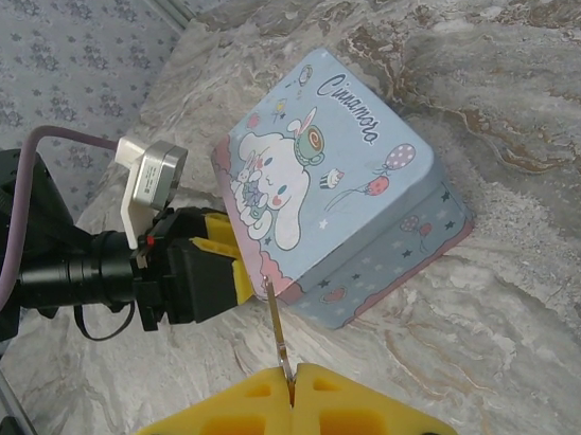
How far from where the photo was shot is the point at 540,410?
195 mm

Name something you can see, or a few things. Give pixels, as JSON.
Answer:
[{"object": "key", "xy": [276, 322]}]

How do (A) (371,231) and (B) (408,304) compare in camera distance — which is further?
(B) (408,304)

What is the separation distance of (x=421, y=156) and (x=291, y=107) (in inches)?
5.05

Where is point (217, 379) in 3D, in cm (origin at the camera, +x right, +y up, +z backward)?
(-6.0, -13.3, -33.4)

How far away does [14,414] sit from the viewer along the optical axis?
526mm

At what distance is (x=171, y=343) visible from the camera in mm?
393

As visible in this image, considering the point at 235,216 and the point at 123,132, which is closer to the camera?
the point at 235,216

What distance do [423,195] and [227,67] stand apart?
1.545 feet

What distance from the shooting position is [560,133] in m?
0.254

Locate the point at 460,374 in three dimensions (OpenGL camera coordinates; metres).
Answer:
(0.094, -0.086, -0.224)

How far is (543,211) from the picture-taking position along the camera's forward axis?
239 mm

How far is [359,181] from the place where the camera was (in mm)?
233

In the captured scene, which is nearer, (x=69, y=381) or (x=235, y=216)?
(x=235, y=216)

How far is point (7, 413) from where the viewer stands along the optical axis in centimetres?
53.9

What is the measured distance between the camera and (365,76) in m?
0.398

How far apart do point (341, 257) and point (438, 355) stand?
0.081 metres

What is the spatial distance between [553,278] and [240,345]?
228mm
